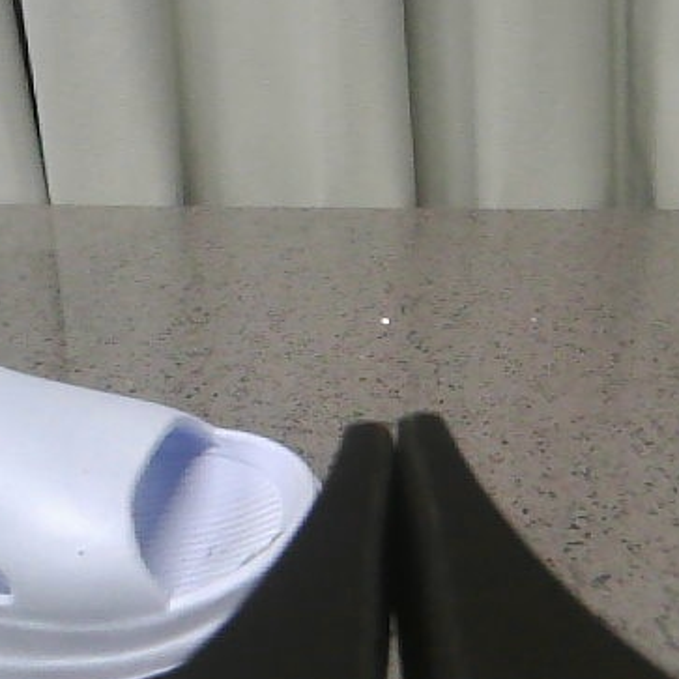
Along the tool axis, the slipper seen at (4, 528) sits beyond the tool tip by 9.1 centimeters.
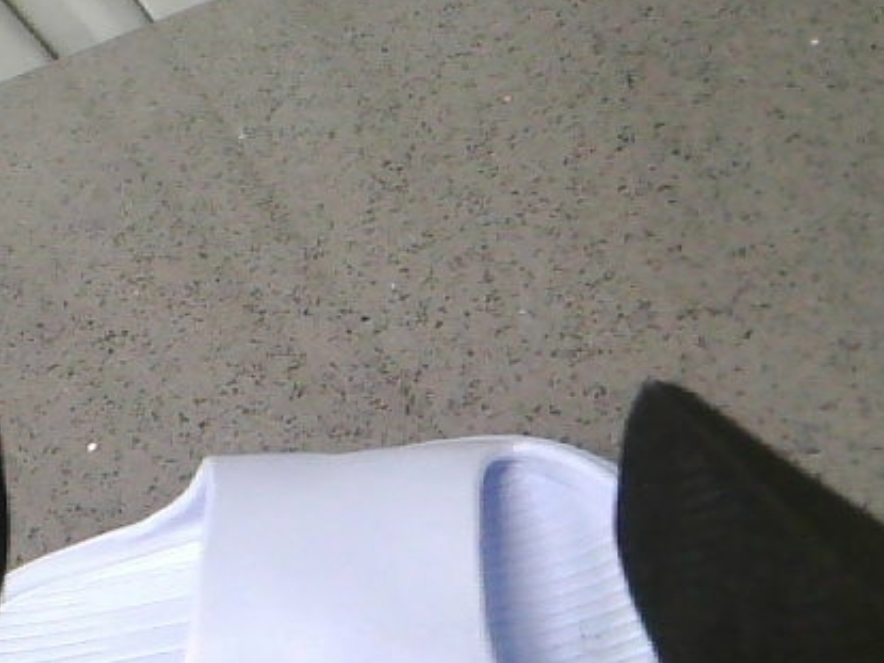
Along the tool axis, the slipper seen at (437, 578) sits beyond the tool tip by 11.3 centimeters.
